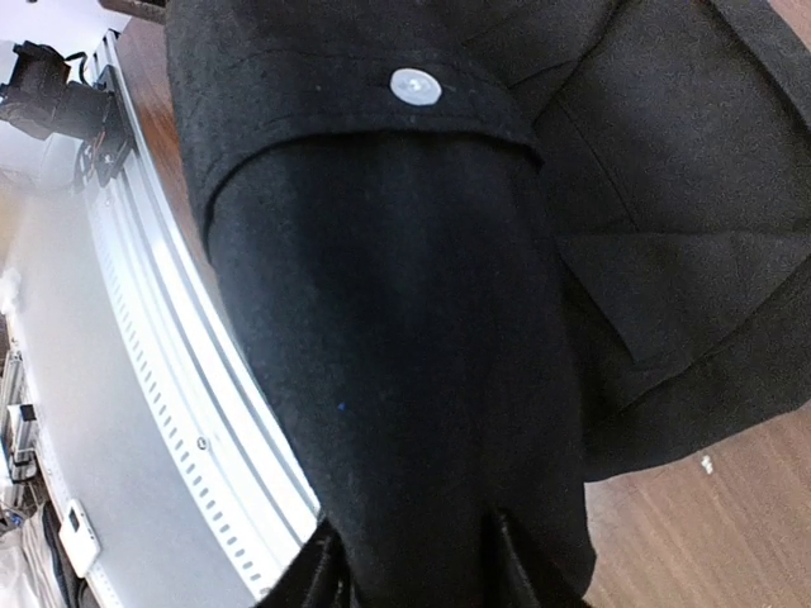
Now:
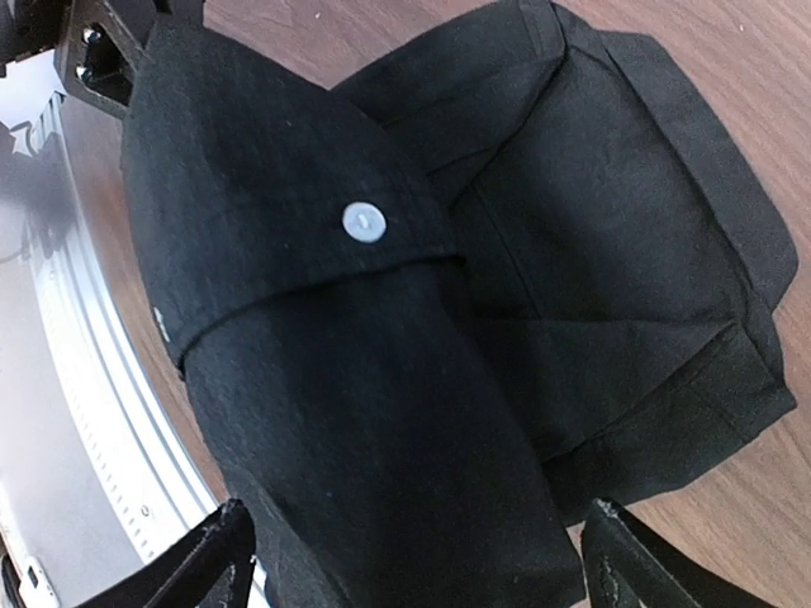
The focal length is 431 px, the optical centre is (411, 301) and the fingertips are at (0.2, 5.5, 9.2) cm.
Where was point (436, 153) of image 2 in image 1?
[515, 68]
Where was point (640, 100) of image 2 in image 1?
[717, 12]
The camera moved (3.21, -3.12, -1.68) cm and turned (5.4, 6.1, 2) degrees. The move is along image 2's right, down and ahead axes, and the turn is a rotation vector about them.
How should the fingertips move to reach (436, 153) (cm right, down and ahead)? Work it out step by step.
Match in image 1: (515, 68)
Lens distortion: too large to triangulate
Depth: about 21.1 cm
Right of the camera: about 1.3 cm
Down from the camera: about -7.5 cm
From the fingertips = (right, down, depth) - fingertips = (1.3, -7.5, 21.1) - (0.2, 5.5, 9.2) = (1.1, -13.0, 11.9) cm
Between the fingers? no
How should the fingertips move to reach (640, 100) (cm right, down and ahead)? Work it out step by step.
Match in image 1: (717, 12)
Lens distortion: too large to triangulate
Depth: about 17.9 cm
Right of the camera: about 11.5 cm
Down from the camera: about -10.1 cm
From the fingertips = (right, down, depth) - fingertips = (11.5, -10.1, 17.9) - (0.2, 5.5, 9.2) = (11.3, -15.6, 8.7) cm
Between the fingers? no
